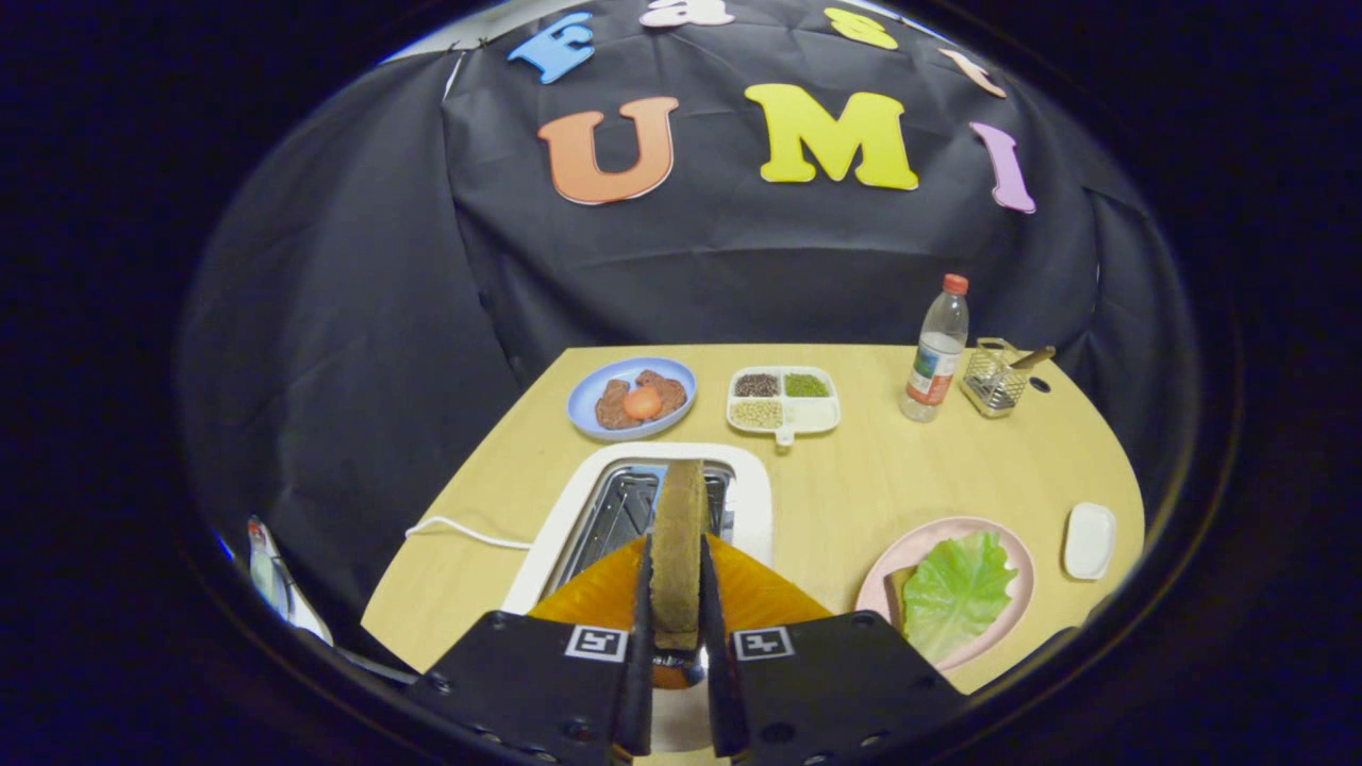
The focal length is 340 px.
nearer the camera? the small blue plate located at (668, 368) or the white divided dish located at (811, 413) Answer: the white divided dish
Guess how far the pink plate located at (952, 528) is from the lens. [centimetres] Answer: ~24.1 cm
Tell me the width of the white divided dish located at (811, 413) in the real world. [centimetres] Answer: ~16.8 cm
